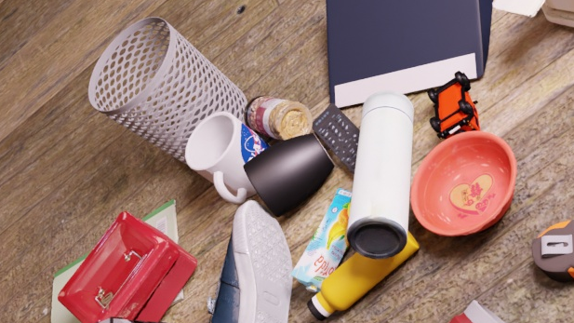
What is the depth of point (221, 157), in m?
1.134
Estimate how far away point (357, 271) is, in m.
0.966
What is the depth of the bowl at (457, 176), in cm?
95.6
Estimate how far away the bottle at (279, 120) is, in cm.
118.3
